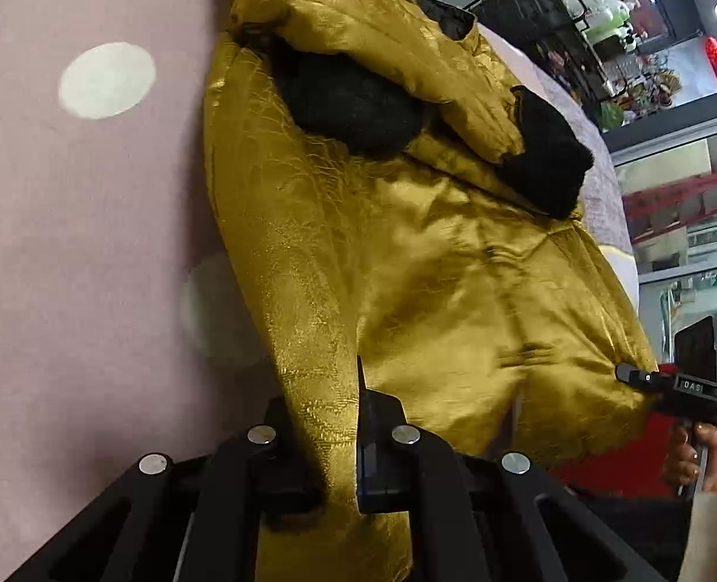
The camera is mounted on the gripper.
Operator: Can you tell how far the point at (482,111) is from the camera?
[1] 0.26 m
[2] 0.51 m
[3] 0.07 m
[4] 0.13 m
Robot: 1
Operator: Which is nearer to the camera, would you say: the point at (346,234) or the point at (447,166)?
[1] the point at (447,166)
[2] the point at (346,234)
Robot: 2
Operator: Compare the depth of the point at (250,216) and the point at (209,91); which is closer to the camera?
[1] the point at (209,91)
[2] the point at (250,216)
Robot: 2
